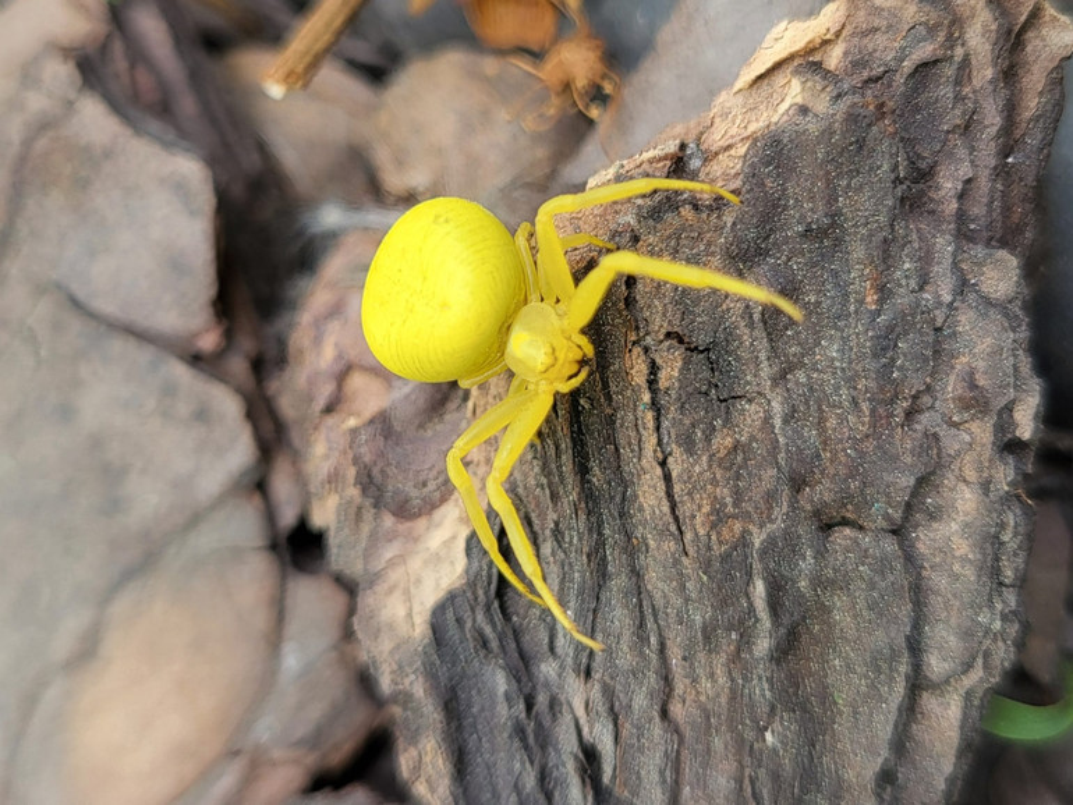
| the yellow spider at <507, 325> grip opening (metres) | 0.013 |
